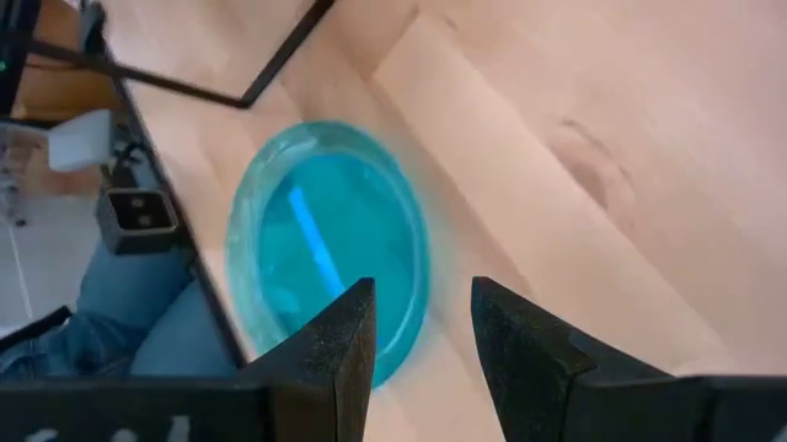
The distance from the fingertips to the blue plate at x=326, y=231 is 14.0 cm.
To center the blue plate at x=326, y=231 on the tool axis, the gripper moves 4.9 cm left and 3.3 cm down.
